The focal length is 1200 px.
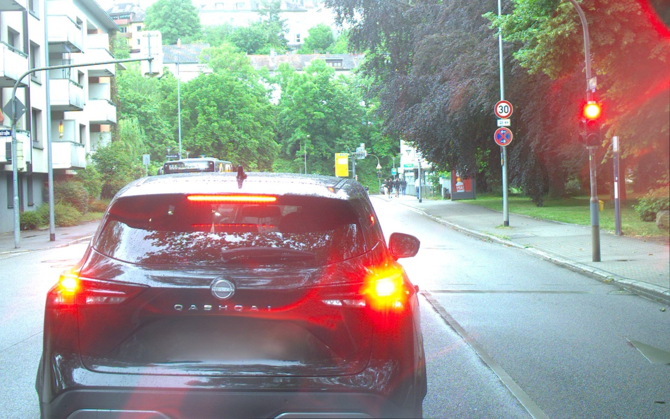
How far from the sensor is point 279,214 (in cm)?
515

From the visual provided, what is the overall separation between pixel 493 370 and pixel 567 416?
84.6 inches

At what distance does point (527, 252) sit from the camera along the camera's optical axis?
1074 inches

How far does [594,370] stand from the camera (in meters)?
10.4

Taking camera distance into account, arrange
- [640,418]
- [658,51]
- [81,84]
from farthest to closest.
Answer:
1. [81,84]
2. [658,51]
3. [640,418]

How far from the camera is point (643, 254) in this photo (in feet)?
82.8

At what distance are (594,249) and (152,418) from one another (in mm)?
22835

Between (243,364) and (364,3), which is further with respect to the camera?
(364,3)

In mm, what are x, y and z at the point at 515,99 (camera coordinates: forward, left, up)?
(47546, -7278, 4177)

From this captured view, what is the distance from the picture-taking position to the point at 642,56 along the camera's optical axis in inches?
1376

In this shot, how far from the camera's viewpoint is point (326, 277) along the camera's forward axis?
5225 millimetres

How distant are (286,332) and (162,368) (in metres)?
0.56

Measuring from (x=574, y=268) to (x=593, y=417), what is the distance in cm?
1474

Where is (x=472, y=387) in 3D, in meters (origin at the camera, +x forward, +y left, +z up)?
(9.39, -1.09, -1.42)

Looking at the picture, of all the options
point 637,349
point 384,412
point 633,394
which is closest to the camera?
point 384,412

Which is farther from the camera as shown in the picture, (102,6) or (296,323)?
(102,6)

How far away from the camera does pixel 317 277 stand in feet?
17.1

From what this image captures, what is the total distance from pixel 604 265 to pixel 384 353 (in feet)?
58.6

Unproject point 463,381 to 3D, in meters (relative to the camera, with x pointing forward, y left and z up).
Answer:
(9.66, -1.06, -1.41)

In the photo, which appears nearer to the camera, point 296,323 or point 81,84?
point 296,323

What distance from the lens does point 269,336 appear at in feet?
16.9

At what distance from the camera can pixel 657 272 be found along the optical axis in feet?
66.5

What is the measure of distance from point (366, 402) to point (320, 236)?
80 cm
